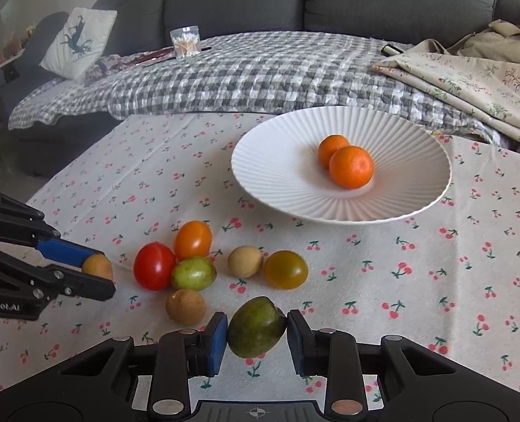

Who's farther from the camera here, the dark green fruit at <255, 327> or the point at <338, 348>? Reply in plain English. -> Of the dark green fruit at <255, 327> and the point at <338, 348>, the camera is farther from the dark green fruit at <255, 327>.
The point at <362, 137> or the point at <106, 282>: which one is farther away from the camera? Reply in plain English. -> Checking the point at <362, 137> against the point at <106, 282>, the farther from the camera turns out to be the point at <362, 137>.
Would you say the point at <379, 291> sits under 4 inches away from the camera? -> no
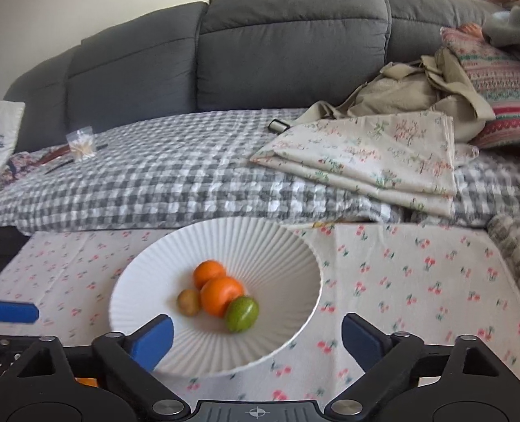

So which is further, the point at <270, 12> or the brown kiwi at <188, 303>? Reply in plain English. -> Between the brown kiwi at <188, 303> and the point at <270, 12>, the one that lies farther from the camera is the point at <270, 12>.
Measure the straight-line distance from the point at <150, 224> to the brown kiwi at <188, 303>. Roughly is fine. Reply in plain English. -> The real-world distance between the point at <150, 224> and the brown kiwi at <188, 303> is approximately 8 inches.
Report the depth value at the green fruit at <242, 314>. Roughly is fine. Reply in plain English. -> The distance from the camera to the green fruit at <242, 314> is 10 inches.
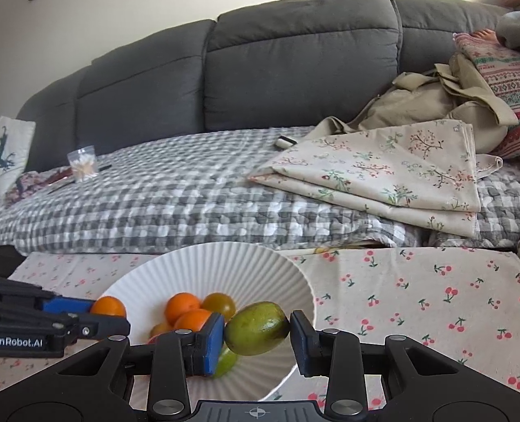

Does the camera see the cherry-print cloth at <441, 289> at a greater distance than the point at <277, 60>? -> no
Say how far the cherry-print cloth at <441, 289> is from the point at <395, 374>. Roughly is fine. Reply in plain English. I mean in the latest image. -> Between the cherry-print cloth at <441, 289> and the point at <395, 374>, the distance is 9 inches.
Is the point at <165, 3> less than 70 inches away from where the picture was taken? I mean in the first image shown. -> yes
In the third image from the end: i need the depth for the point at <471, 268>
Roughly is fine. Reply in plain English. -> In camera coordinates, the point at <471, 268> has a depth of 8 inches.
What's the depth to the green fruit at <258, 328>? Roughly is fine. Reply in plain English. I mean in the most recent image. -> The camera is separated from the green fruit at <258, 328> by 5 inches.
